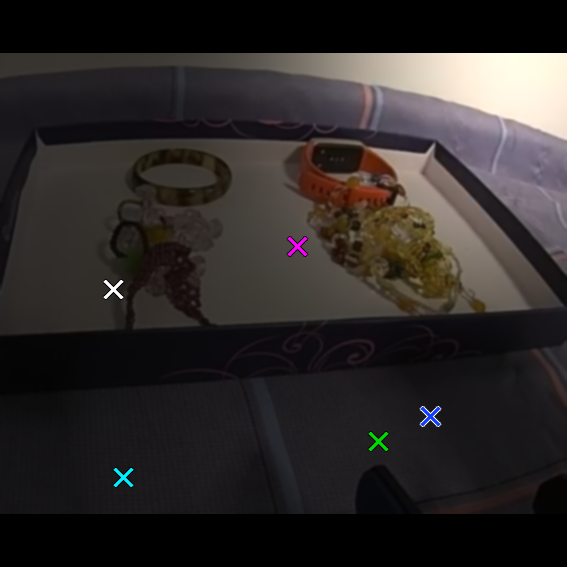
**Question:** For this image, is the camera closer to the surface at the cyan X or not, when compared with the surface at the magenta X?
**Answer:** Yes.

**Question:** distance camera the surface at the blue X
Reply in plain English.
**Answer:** The distance between the camera and the surface at the blue X comes out to 184 mm.

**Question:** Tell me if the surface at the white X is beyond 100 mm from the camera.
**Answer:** Yes.

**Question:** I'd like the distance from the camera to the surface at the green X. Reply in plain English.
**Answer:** Seen from the camera, the surface at the green X lies at a depth of 170 mm.

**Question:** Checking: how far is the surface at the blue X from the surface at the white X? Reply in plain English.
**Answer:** The direct distance between the surface at the blue X and the surface at the white X works out to 148 mm.

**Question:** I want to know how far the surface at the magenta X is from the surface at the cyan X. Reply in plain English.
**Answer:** The direct distance between the surface at the magenta X and the surface at the cyan X works out to 154 mm.

